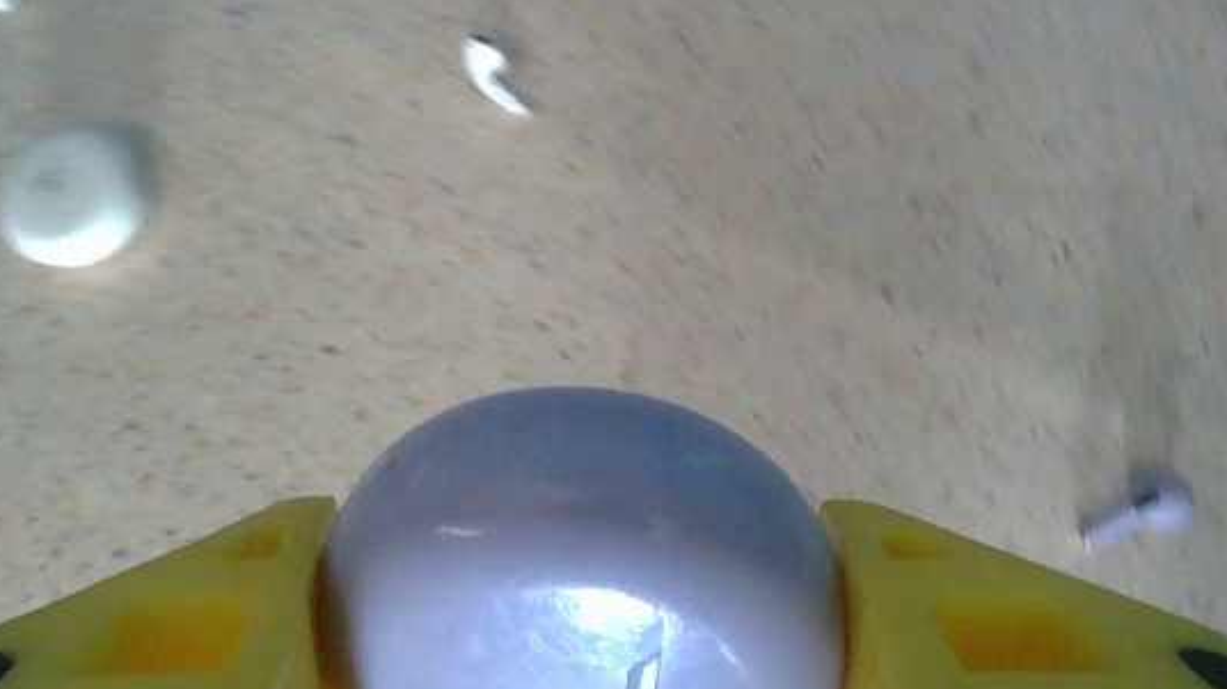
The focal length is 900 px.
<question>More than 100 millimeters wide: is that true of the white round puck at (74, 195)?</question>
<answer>no</answer>
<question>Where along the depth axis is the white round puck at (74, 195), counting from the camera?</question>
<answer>That's 29.8 centimeters.</answer>
